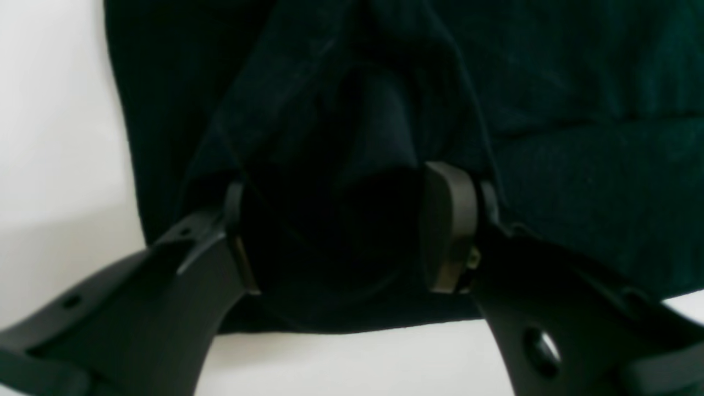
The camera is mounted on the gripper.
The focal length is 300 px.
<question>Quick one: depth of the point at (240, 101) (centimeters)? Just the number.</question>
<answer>11</answer>
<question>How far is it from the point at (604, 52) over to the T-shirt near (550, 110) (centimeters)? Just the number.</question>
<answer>3</answer>
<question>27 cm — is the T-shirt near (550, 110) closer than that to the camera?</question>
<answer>Yes.</answer>
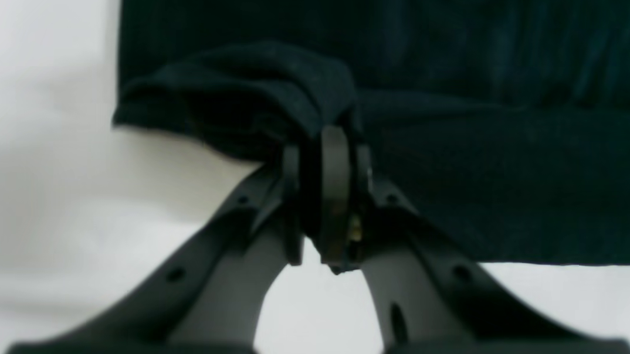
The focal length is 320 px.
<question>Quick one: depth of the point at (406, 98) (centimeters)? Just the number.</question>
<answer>17</answer>
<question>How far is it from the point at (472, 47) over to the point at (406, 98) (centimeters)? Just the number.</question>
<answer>4</answer>
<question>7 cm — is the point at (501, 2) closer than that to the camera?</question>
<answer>No.</answer>
